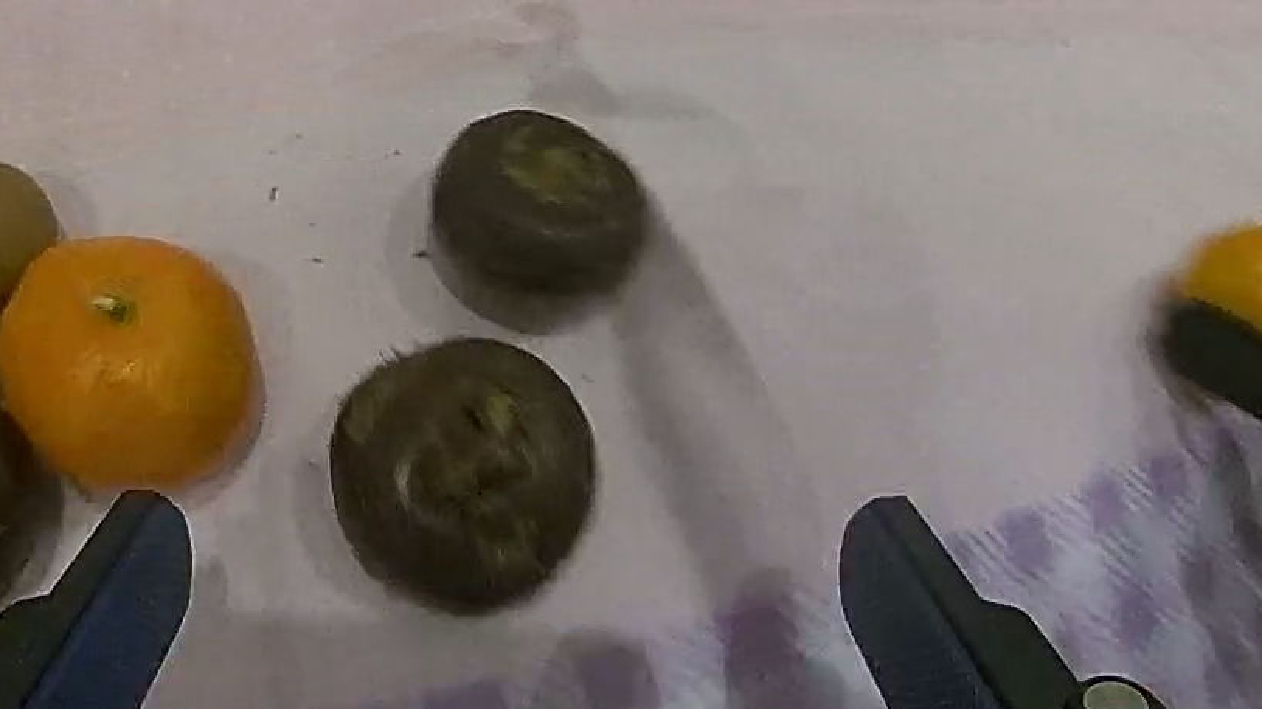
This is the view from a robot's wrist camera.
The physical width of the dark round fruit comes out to 0.041 m.
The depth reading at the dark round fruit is 0.137 m.
